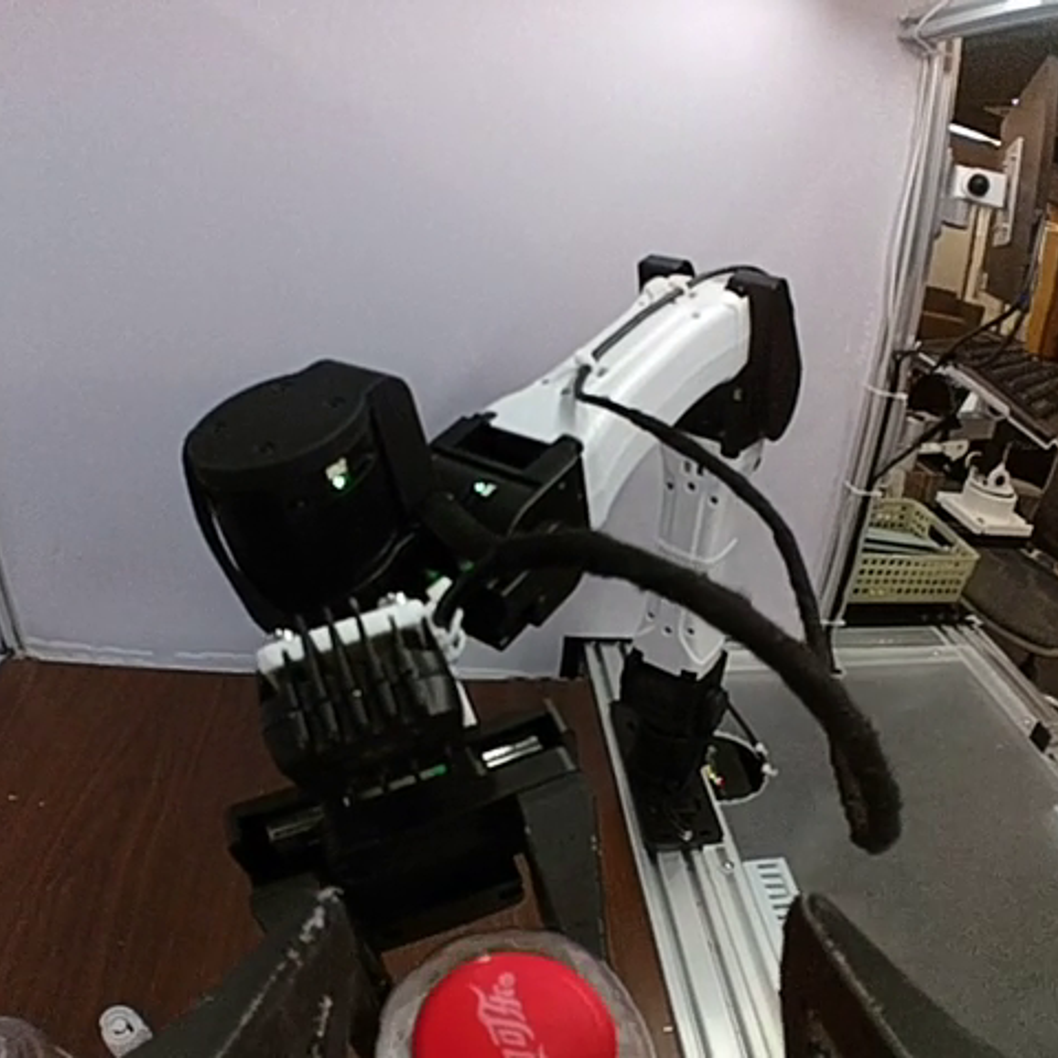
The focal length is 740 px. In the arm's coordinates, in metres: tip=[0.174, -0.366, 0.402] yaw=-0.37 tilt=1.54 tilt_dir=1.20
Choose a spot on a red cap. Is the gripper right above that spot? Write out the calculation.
Red cap: at (508, 1003)
Spot straight below the gripper: (565, 955)
Error right in the image ~ -0.008 m
Error up in the image ~ -0.007 m
Image right, in the arm's axes = (cos(yaw), sin(yaw)) = (cos(-0.37), sin(-0.37)) = (0.932, -0.362)
Image up, in the arm's axes = (-sin(yaw), cos(yaw)) = (0.362, 0.932)
Move = error right * image right + error up * image up = -0.008 * (0.932, -0.362) + (-0.007) * (0.362, 0.932) = (-0.010, -0.004) m
Goal = tip + move = (0.174, -0.366) + (-0.010, -0.004) = (0.164, -0.370) m
Length of the move = sqrt((-0.010)**2 + (-0.004)**2) = 0.011 m
Lined up (within 0.02 m)? 0.011 < 0.02, so yes
